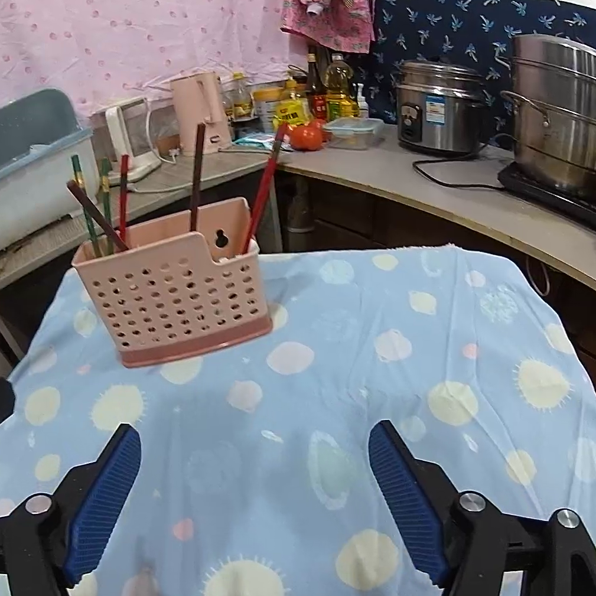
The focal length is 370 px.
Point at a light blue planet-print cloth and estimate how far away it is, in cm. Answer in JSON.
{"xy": [254, 577], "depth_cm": 22.6}
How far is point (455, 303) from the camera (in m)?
0.390
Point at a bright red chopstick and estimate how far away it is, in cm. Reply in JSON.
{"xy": [280, 132], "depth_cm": 32.1}
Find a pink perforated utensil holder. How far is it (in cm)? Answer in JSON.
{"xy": [165, 299], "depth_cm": 36.6}
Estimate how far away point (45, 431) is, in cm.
35.4
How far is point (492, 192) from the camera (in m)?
0.605
